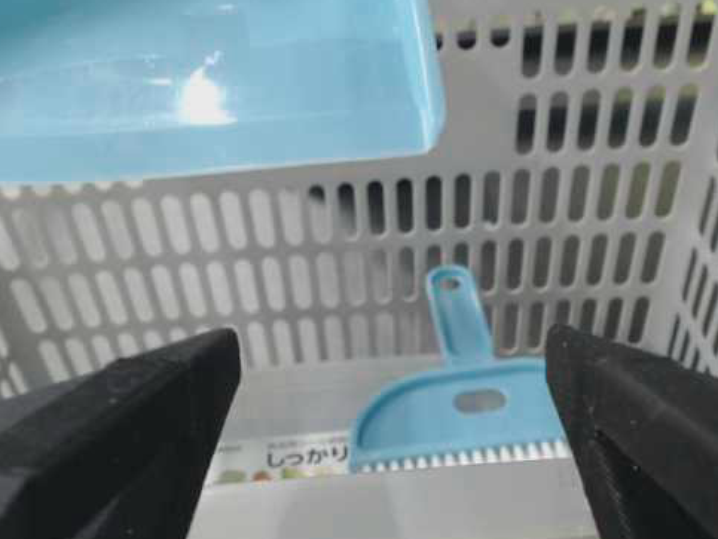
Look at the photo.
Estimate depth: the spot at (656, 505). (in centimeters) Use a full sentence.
The spot at (656, 505) appears at a camera distance of 12.3cm.
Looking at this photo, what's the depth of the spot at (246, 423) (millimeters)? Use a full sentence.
The spot at (246, 423) sits 483mm from the camera.
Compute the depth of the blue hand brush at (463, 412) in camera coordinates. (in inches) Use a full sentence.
The blue hand brush at (463, 412) is at a depth of 16.4in.
